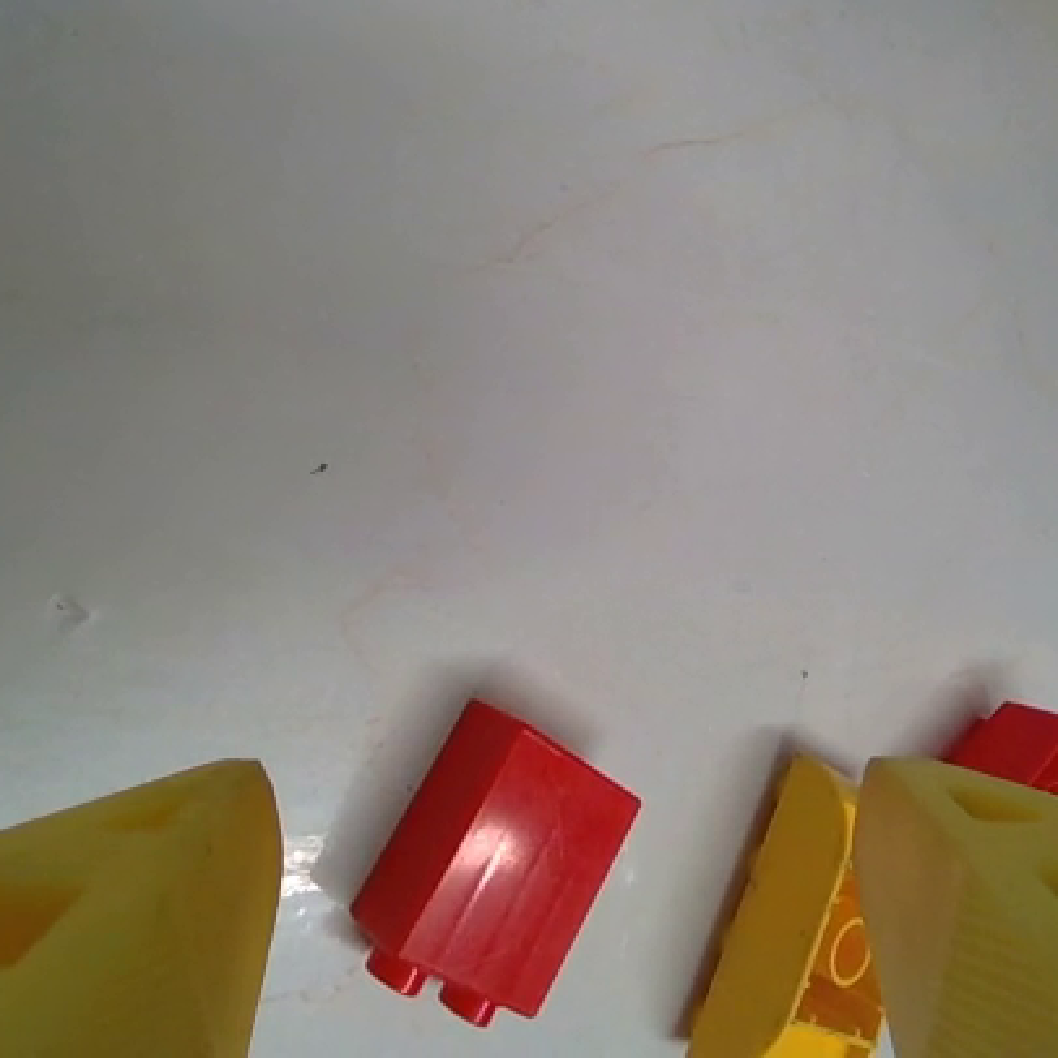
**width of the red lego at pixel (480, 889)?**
About 3.5 centimeters across.

